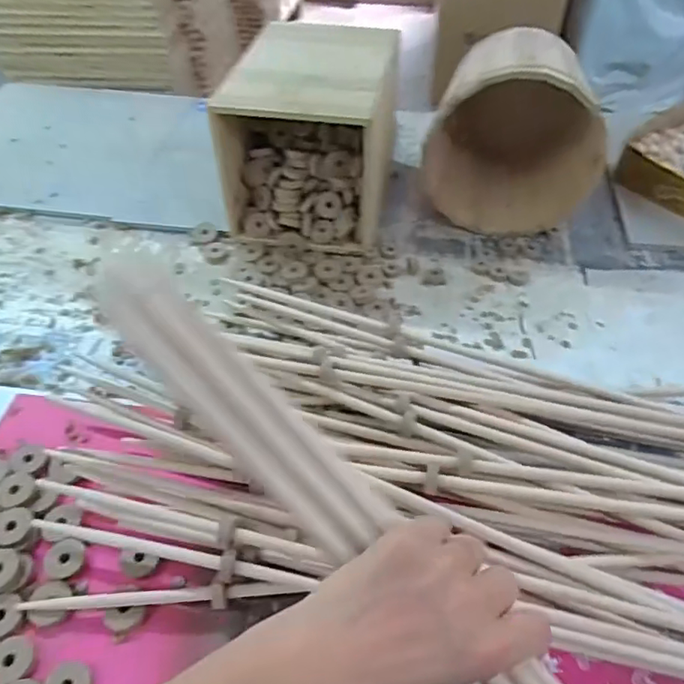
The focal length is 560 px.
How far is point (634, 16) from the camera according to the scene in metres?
1.92

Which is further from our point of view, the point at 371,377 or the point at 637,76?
the point at 637,76

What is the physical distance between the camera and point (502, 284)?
2.438ft

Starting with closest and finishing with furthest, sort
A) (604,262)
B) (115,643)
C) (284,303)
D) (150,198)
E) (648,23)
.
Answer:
(115,643)
(284,303)
(604,262)
(150,198)
(648,23)

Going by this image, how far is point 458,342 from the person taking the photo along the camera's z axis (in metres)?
0.67

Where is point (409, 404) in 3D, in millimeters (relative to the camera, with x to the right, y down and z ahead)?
(66, 61, 545)

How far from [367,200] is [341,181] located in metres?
0.06

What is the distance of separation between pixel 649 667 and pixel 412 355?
0.34m

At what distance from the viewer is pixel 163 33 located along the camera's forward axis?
3.785 feet

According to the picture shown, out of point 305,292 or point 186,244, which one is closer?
point 305,292

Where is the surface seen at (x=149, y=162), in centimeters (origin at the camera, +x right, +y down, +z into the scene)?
(-31.5, -29.4, 92.0)

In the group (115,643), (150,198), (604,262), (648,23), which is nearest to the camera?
(115,643)

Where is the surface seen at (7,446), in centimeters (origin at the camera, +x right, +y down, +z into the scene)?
(-34.5, 10.8, 57.8)

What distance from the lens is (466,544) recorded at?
30.4cm

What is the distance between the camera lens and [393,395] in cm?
55.4

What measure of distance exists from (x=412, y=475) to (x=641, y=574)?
0.709 ft

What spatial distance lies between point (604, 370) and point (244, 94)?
527mm

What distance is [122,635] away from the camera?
1.518 ft

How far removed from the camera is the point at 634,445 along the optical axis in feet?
1.89

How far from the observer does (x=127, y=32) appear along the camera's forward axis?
3.740 ft

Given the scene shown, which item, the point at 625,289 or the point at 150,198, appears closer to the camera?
the point at 625,289

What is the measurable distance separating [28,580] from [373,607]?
37.7cm

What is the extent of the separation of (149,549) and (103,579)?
4.9 centimetres
